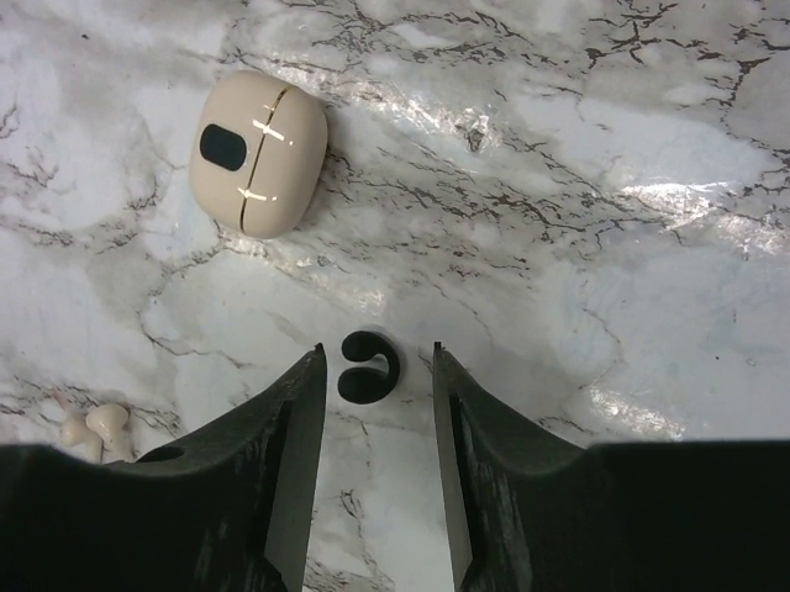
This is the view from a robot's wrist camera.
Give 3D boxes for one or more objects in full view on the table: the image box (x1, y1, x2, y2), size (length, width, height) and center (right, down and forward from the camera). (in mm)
- beige earbud case: [189, 72, 327, 238]; [50, 42, 24]; [-45, -48, 169] mm

